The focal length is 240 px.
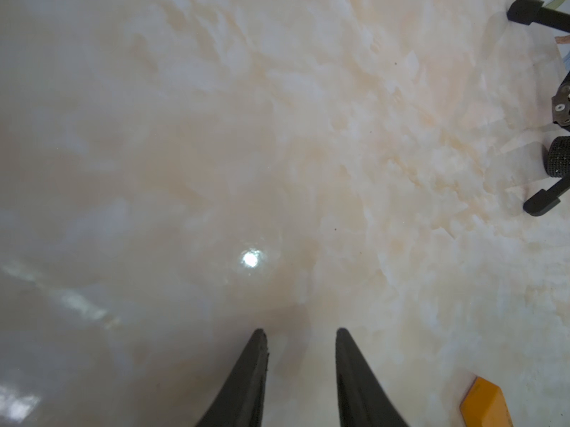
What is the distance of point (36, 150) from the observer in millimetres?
74

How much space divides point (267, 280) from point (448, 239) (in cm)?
12.9

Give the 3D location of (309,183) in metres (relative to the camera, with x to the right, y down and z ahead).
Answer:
(0.012, -0.013, 0.111)

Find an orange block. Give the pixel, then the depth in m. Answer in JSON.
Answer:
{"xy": [485, 403], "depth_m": 0.148}

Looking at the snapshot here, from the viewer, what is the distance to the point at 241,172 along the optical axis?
0.321 feet

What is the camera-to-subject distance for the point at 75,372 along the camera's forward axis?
0.077 meters

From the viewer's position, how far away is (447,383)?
14.9cm

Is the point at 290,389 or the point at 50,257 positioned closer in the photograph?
the point at 50,257

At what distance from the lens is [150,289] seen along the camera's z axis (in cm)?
8.5

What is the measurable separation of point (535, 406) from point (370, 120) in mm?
282

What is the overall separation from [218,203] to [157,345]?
50 mm

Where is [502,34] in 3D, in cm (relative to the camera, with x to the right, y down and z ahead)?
(19.1, -14.7, 19.3)

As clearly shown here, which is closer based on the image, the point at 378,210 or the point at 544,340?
the point at 378,210

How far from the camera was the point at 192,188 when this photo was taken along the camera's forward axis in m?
0.091

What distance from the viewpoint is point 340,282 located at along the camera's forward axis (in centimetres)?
11.6

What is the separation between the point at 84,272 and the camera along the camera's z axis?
0.256 feet

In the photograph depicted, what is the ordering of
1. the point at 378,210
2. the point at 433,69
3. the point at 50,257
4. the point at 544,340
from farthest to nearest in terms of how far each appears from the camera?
1. the point at 544,340
2. the point at 433,69
3. the point at 378,210
4. the point at 50,257

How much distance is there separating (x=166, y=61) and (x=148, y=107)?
0.018 m
